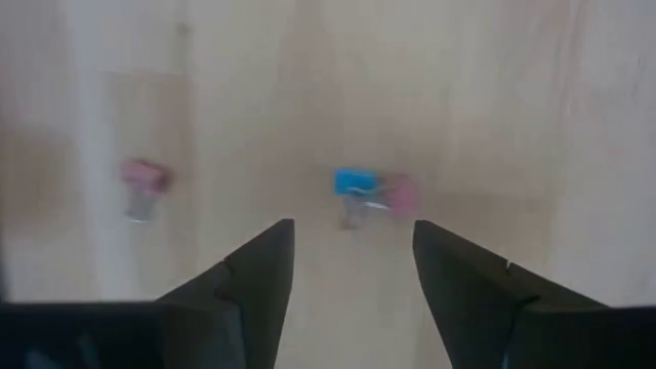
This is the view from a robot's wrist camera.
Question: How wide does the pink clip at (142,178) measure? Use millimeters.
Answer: 18 mm

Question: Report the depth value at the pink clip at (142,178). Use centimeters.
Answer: 12.7 cm

